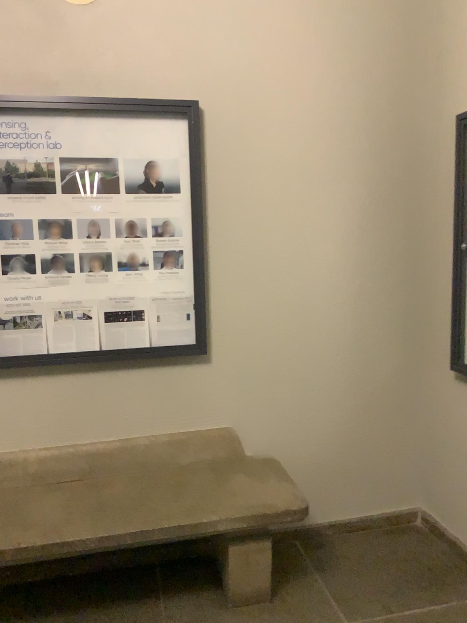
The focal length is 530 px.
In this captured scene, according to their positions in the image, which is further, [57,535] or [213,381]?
[213,381]

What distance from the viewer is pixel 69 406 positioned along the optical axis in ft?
7.76

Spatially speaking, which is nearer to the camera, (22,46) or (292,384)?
(22,46)

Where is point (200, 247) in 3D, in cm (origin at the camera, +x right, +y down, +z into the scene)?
(-15, -29, 241)

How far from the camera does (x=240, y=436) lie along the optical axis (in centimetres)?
255

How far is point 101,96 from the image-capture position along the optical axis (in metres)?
2.25

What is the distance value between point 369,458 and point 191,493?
102cm

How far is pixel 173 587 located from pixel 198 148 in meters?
1.94

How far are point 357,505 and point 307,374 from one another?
762 mm

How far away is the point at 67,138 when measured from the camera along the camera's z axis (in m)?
2.23

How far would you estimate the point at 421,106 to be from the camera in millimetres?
2502

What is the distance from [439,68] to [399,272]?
955 millimetres

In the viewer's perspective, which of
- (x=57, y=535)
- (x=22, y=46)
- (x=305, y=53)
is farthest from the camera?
(x=305, y=53)

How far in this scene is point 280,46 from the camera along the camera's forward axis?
7.79ft

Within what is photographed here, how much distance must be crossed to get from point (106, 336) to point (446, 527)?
6.11ft

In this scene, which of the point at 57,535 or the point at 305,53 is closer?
the point at 57,535

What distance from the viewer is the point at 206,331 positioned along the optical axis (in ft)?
8.08

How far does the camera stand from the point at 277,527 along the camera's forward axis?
2.07 m

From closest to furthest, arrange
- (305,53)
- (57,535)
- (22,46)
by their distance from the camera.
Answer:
(57,535), (22,46), (305,53)

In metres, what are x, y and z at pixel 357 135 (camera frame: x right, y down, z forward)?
(0.59, -0.84, 2.50)

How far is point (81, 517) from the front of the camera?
2019 millimetres

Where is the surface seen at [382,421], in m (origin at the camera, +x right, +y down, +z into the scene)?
(0.76, 0.56, 2.70)

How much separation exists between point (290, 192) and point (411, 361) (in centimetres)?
106
